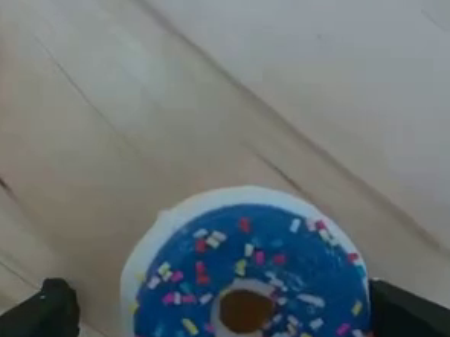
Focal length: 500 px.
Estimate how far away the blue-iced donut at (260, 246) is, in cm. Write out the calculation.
Actual size ≈ 4.3 cm
Edges: (132, 329), (367, 290)
Size in the image = √((367 - 132)² + (329 - 290)²) = 238 px
Distance from the camera = focal length × actual size / size in the image = 500 × 4.3 / 238 = 9.0 cm
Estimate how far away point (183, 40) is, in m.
0.100
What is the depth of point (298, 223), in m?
0.088
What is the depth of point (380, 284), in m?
0.104
